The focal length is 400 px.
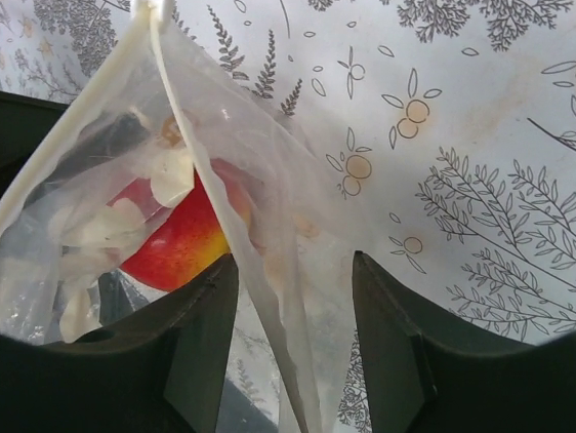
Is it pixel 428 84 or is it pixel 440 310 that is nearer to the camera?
pixel 440 310

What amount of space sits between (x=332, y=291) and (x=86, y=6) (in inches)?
9.79

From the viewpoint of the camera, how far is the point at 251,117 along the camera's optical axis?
209 mm

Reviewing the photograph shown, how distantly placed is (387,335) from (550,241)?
0.314ft

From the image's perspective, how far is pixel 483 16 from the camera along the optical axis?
0.452 feet

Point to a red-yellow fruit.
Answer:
[172,244]

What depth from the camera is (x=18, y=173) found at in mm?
181

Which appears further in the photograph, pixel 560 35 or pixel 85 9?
pixel 85 9

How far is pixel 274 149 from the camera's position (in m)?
0.21

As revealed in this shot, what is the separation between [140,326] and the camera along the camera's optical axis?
3.23 inches

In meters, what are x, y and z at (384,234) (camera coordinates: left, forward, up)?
(-0.045, 0.187, -0.008)

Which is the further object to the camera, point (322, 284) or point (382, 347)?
point (322, 284)

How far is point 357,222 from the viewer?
0.635ft

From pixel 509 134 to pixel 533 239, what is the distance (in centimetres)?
4.1

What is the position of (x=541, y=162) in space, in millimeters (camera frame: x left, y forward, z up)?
(-91, 140, 19)

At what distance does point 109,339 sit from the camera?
7.3 cm

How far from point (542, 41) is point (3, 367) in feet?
0.53

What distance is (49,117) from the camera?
19.5cm
